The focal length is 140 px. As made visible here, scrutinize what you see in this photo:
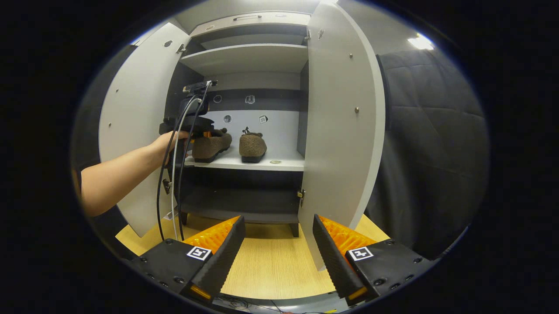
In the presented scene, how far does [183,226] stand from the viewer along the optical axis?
1.338 feet

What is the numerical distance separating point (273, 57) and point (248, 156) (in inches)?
17.48

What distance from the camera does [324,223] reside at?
0.122m

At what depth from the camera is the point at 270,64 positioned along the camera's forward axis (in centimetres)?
46.2

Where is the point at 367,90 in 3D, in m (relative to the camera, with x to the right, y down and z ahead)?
(0.096, -0.088, 0.112)

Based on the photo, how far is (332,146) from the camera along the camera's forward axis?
0.707ft

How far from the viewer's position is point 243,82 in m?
0.557

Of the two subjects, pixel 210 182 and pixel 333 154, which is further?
pixel 210 182

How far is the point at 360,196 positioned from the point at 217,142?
40.2cm

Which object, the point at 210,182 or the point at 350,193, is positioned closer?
the point at 350,193

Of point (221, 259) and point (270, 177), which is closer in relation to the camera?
point (221, 259)

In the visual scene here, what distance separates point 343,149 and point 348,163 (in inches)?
0.96

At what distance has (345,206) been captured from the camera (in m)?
0.167

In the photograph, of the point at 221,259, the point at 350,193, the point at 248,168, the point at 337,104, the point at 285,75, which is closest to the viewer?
the point at 221,259

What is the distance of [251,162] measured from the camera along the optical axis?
0.413 m

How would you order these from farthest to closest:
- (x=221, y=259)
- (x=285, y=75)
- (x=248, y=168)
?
(x=285, y=75), (x=248, y=168), (x=221, y=259)

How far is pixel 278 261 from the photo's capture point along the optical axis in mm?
325

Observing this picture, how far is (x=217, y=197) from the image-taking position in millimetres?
504

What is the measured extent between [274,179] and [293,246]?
1.154 feet

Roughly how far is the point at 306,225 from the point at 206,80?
83.7cm

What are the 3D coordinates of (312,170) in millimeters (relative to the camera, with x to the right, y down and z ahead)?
(75, 26, 318)

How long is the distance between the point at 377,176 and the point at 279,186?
0.700m

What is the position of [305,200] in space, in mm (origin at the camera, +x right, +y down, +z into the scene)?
(69, 121, 356)
